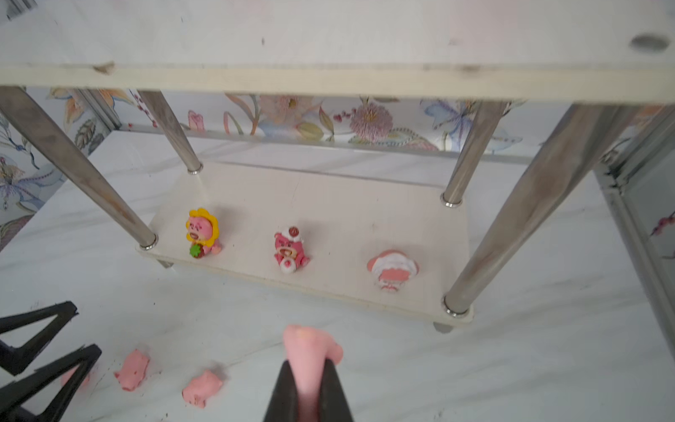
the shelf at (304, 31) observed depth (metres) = 0.18
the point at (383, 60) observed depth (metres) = 0.15
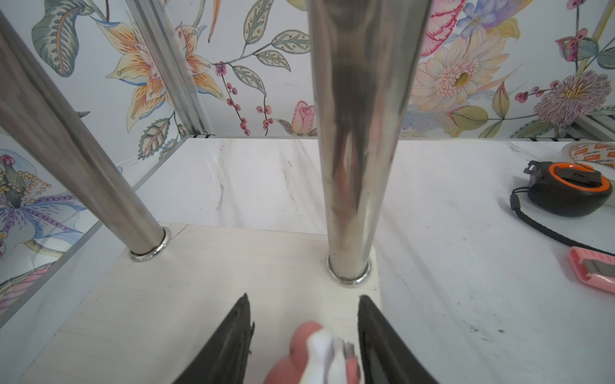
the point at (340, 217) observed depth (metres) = 0.10
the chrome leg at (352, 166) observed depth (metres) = 0.09
